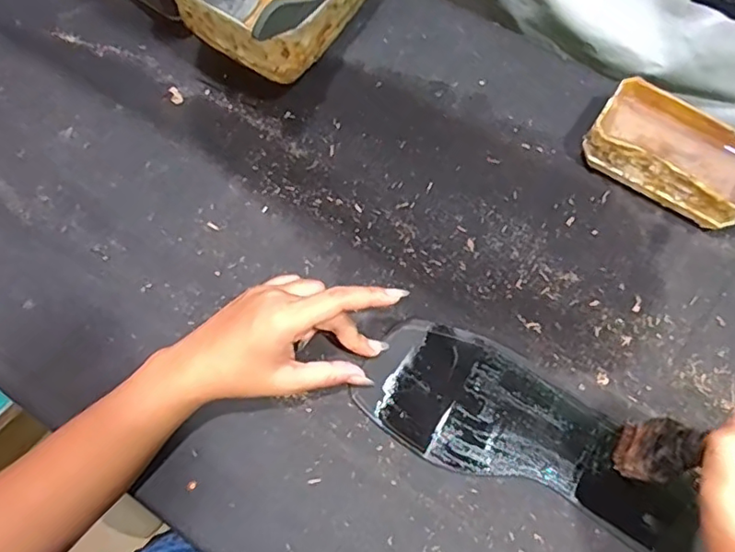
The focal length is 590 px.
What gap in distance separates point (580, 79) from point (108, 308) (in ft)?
1.346

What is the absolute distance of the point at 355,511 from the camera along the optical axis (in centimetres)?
37.6

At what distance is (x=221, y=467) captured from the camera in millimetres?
387

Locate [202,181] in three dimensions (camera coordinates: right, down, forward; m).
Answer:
(-0.129, -0.074, 0.463)

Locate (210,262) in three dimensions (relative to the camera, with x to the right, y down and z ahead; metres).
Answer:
(-0.116, -0.010, 0.439)

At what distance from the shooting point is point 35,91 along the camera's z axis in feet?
1.624

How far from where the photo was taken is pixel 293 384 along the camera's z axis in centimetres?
38.0

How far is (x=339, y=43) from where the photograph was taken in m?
0.498

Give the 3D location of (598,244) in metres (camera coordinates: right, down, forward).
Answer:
(0.183, -0.025, 0.457)

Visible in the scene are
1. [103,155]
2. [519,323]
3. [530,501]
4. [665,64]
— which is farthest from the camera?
[665,64]

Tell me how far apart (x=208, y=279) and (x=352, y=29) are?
24.9 cm

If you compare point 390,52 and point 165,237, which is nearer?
point 165,237

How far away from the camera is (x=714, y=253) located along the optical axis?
0.433m

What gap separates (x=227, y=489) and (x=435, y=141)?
0.306m

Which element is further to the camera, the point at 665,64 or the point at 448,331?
the point at 665,64

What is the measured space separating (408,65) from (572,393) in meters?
0.295

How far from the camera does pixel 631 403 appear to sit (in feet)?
1.305

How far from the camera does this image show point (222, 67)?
1.735ft

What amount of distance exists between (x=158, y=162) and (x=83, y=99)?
9.1 cm

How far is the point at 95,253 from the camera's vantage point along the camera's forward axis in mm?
444

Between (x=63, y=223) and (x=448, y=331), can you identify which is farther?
(x=63, y=223)

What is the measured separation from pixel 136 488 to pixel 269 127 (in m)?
0.305

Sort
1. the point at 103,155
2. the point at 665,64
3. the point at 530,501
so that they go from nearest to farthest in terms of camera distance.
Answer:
the point at 530,501 < the point at 103,155 < the point at 665,64
